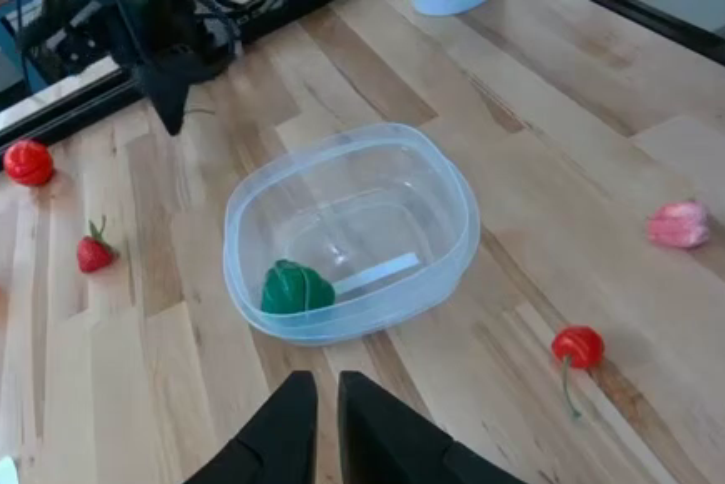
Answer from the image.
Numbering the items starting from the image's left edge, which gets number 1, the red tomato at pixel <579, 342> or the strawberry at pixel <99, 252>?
The strawberry

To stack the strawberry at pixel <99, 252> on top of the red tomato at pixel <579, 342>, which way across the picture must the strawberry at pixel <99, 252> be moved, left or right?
Right

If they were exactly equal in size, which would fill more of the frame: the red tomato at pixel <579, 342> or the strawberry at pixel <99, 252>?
The red tomato

